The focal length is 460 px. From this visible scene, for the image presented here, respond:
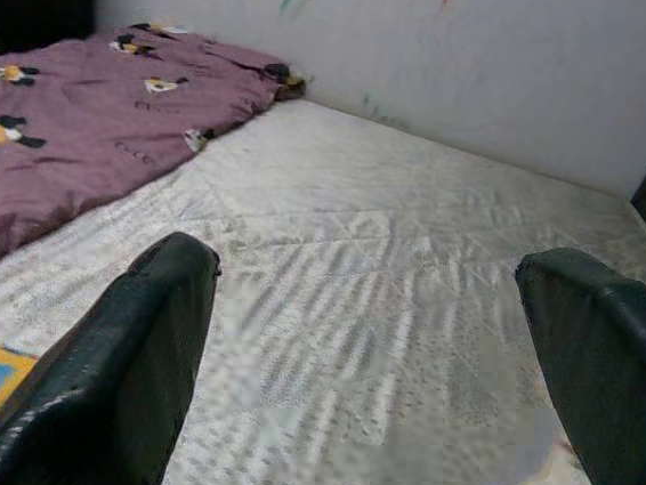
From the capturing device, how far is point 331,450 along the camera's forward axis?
0.495 meters

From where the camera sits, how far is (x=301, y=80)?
1.478 meters

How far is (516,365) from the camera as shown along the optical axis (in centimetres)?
67.0

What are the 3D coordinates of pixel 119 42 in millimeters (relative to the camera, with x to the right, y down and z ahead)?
(-616, -605, 1417)

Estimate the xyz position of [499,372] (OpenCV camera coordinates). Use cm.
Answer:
(24.7, 18.3, 65.0)

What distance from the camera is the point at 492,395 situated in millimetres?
612

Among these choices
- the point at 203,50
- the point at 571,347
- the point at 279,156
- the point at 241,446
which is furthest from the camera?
the point at 203,50

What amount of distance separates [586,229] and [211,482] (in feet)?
3.430

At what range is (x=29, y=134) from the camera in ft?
2.912

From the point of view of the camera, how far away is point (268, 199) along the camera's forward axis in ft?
3.007

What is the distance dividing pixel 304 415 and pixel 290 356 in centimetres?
8.7

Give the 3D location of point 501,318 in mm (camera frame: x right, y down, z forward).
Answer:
(292, 125, 756)

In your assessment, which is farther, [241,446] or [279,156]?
[279,156]

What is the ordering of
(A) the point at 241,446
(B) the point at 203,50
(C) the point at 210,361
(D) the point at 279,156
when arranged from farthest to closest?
(B) the point at 203,50, (D) the point at 279,156, (C) the point at 210,361, (A) the point at 241,446

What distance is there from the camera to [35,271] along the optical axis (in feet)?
2.041

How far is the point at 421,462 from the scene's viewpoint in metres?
0.506

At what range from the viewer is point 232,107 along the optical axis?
120.4 centimetres

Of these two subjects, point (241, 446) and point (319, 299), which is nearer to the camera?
point (241, 446)

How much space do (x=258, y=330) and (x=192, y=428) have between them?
0.161 meters

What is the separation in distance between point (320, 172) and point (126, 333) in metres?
1.022

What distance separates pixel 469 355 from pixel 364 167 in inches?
23.99

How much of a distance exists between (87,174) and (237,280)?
34.7cm
